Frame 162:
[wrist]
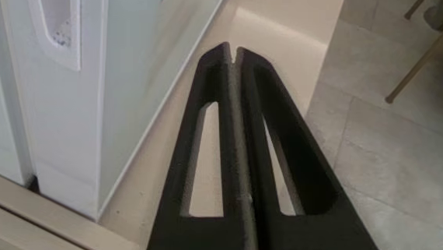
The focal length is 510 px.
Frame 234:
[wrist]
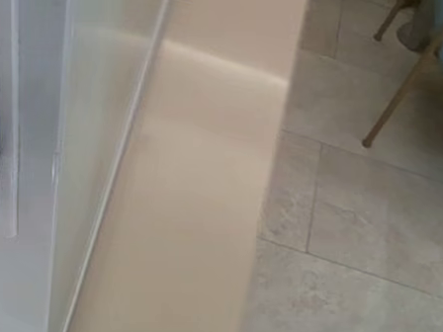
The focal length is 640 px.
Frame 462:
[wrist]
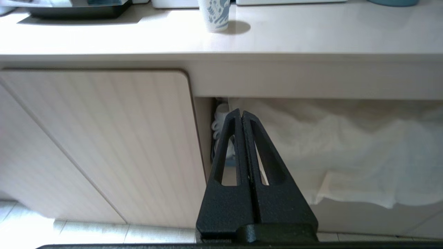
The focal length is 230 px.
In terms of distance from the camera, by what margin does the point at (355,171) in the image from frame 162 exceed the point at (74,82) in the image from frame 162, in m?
1.35 m
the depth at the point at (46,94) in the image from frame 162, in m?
0.22 m
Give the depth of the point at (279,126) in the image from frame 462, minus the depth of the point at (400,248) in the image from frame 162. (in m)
-0.74 m
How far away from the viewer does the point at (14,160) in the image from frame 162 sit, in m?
0.29 m
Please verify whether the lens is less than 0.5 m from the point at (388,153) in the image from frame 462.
no
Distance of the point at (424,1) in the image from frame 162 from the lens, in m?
2.06 m
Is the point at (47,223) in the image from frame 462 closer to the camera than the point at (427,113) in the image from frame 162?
yes
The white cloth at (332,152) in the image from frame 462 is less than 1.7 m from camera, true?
yes
